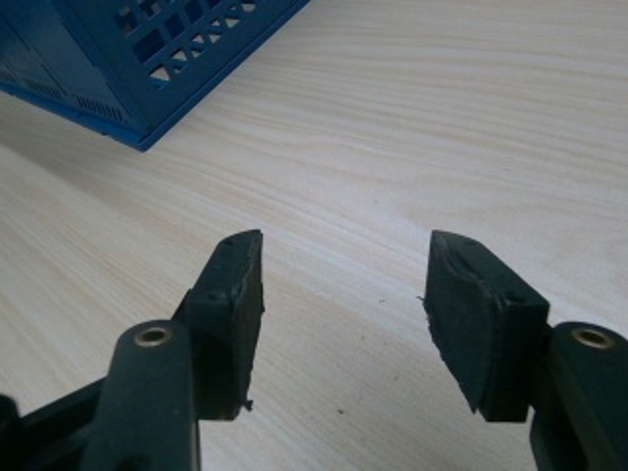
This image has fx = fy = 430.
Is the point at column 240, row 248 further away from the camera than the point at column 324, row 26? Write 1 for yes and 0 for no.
0

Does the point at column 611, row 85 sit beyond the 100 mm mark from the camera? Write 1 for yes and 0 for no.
1

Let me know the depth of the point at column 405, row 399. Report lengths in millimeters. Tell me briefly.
About 144 mm.

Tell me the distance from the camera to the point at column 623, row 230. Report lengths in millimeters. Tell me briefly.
160 mm from the camera.

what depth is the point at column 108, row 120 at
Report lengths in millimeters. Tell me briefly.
The depth is 286 mm.

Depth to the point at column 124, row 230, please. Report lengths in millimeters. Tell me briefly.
About 229 mm.

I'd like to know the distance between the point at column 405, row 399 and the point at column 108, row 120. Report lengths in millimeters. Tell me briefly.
Just about 258 mm.

